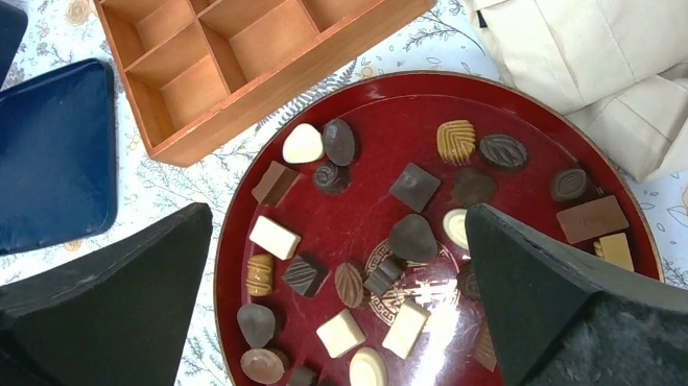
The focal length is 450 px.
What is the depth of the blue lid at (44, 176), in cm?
49.7
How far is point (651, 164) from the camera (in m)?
0.279
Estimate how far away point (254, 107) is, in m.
0.373
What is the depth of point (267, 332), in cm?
33.5
